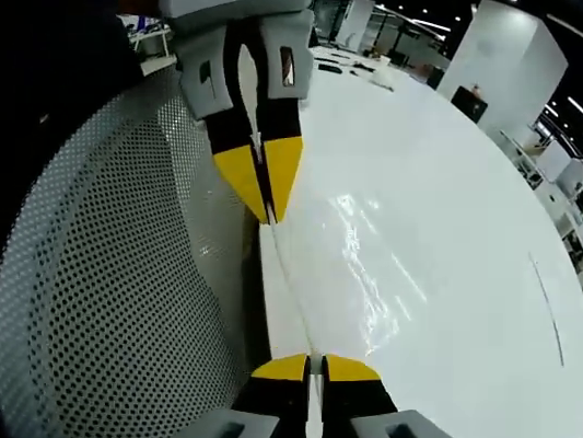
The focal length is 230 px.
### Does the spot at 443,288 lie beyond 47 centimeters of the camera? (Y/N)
N

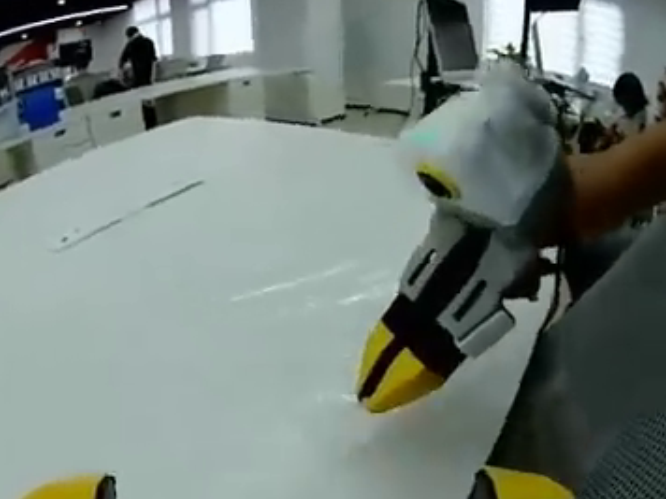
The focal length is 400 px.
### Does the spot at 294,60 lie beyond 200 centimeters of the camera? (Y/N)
Y

